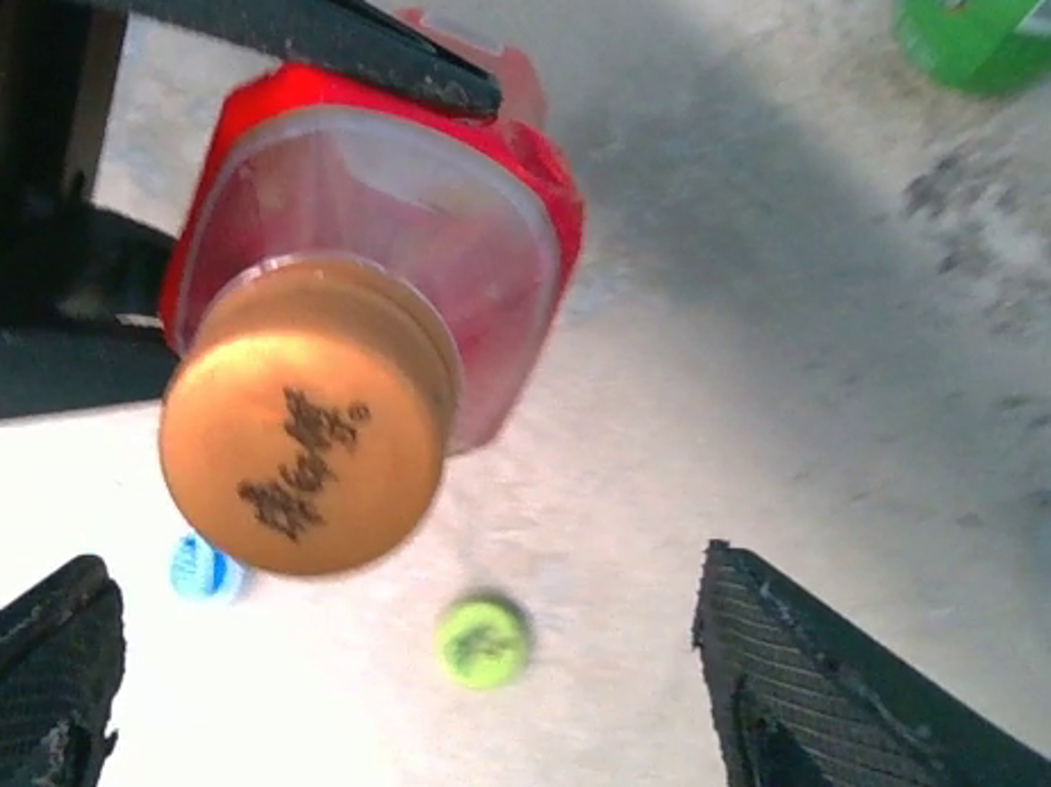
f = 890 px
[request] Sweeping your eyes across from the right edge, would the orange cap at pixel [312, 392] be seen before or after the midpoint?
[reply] after
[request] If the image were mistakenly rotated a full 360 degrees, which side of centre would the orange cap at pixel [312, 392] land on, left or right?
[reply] left
